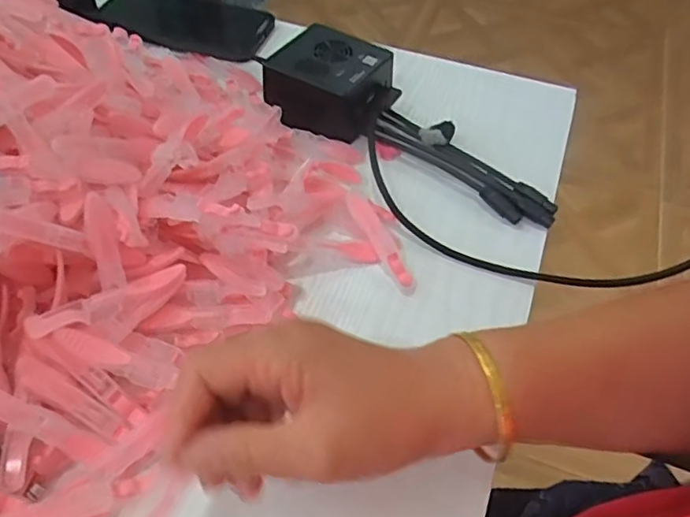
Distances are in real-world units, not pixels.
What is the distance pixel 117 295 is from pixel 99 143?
89 millimetres

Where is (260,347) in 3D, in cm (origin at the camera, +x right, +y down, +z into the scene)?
(-3.3, 3.5, 23.5)

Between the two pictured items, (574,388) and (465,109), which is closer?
(574,388)

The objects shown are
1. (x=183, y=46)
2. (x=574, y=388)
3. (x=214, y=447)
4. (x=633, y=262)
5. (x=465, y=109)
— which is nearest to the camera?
(x=214, y=447)

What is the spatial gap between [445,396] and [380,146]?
0.821ft

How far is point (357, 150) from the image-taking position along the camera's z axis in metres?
0.45

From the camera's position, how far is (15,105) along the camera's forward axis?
1.018 feet

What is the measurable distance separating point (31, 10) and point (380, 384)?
350 millimetres

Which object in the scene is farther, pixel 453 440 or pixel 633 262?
pixel 633 262

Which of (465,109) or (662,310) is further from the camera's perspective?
(465,109)

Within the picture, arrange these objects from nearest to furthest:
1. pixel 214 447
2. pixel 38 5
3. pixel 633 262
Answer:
pixel 214 447, pixel 38 5, pixel 633 262

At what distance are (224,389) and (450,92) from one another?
41.7 centimetres

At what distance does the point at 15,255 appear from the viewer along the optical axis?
0.989ft

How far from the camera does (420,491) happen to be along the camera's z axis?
0.940ft

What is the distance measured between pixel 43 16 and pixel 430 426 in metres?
0.37

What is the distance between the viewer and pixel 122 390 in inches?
11.75

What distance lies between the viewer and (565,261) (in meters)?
1.54

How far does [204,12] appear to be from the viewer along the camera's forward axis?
56.9cm

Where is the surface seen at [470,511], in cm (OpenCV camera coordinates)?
(5.9, 12.0, 28.3)

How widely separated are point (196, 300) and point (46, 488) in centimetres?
11.4

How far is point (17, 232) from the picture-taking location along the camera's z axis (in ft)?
0.93

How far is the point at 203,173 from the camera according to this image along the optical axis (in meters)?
0.37

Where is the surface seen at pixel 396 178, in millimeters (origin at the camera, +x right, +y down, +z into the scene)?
(39, -60, 447)
